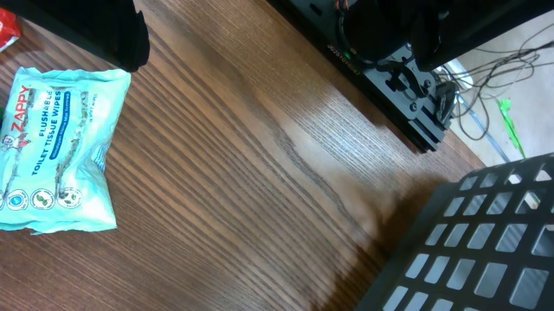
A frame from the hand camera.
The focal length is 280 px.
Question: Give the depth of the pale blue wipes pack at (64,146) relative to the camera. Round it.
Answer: It's 7 in away.

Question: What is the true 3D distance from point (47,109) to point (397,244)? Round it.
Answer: Looks like 13 in.

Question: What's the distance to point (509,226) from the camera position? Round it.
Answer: About 8 in from the camera.

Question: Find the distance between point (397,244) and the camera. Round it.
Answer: 12 in from the camera.

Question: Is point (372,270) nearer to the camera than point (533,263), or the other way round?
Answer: Going with point (533,263).

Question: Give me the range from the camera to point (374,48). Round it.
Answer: The camera is 11 in from point (374,48).

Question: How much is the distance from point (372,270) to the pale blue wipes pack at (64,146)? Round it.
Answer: I get 12 in.

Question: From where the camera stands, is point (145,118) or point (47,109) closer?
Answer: Looks like point (47,109).

